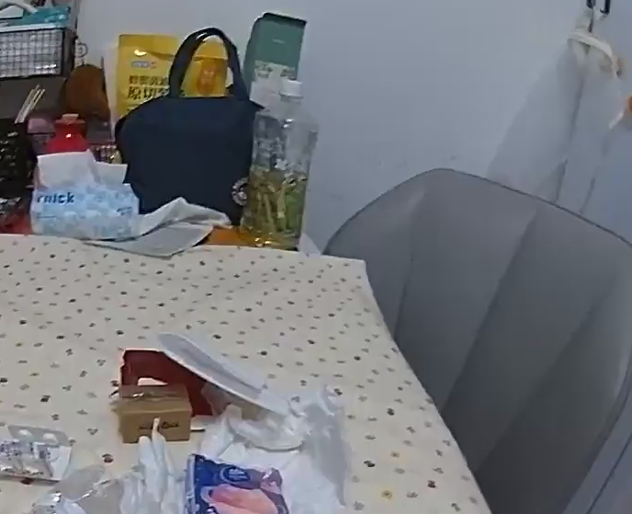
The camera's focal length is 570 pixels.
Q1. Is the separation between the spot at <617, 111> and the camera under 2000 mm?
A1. yes

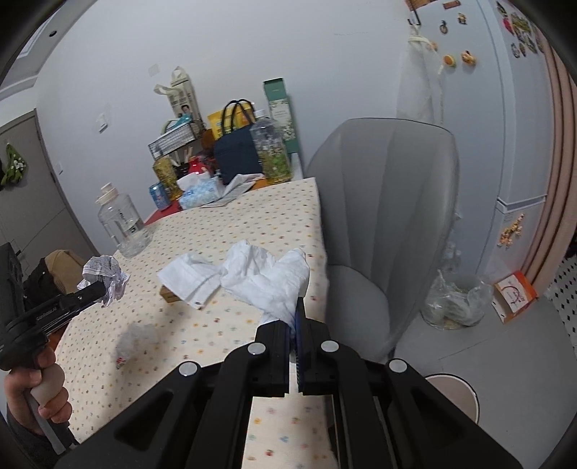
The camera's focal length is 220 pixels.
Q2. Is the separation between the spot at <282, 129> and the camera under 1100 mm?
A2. yes

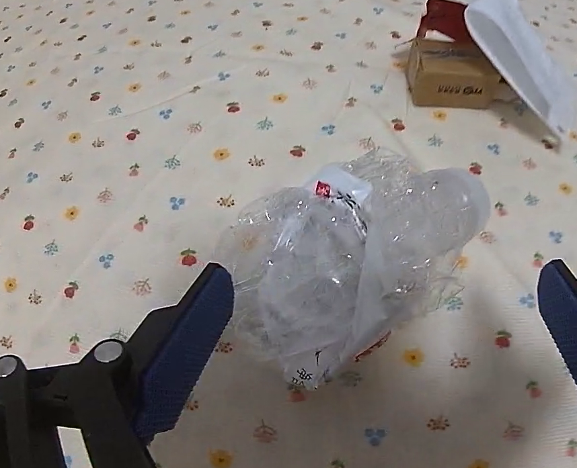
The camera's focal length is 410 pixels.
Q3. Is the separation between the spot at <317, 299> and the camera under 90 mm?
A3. no

